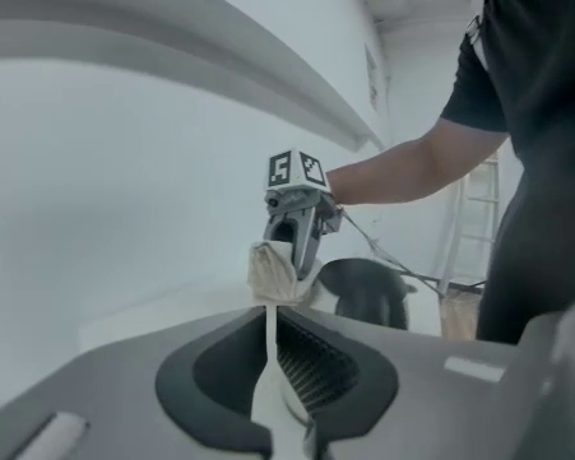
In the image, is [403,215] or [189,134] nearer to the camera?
[189,134]

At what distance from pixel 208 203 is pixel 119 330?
38.1cm

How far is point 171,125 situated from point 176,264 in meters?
0.348

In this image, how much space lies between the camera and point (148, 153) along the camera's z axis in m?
0.341

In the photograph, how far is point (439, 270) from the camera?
1767 millimetres

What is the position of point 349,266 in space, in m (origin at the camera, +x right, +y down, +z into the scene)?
(0.067, 0.040, 0.201)

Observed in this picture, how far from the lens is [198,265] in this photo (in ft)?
1.685

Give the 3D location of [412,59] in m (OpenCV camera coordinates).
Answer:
(1.365, -1.778, 1.403)

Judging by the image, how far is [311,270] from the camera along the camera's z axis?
10.34 inches

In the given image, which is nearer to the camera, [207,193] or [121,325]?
[121,325]

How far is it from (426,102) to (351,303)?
2324 millimetres

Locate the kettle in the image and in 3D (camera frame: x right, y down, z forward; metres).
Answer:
[369, 292], at (0.075, 0.058, 0.169)

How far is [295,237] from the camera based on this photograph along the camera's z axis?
267 millimetres

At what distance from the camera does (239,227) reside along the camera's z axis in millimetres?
608

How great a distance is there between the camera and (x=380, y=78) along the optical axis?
1453mm

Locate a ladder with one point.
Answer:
[458, 227]

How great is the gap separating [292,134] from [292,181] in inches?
22.16

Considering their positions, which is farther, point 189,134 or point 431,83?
point 431,83

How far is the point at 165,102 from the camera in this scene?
1.100 ft
